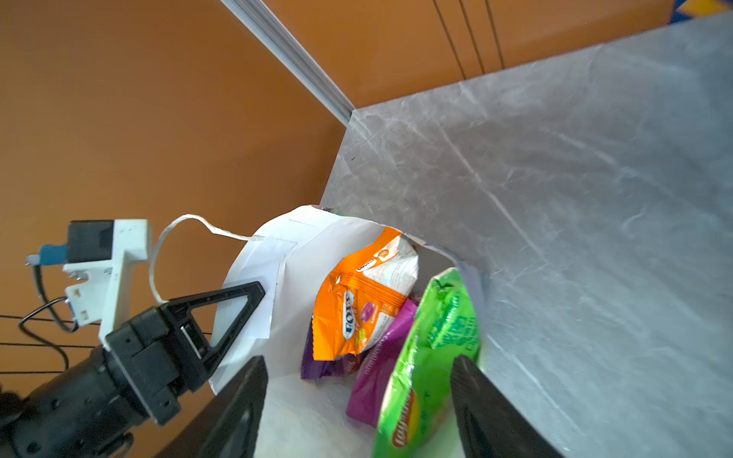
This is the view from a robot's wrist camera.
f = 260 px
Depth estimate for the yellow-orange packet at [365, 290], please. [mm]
About 249 mm.
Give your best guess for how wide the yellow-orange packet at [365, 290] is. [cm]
About 8 cm.
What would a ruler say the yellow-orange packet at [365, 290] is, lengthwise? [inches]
About 5 in.
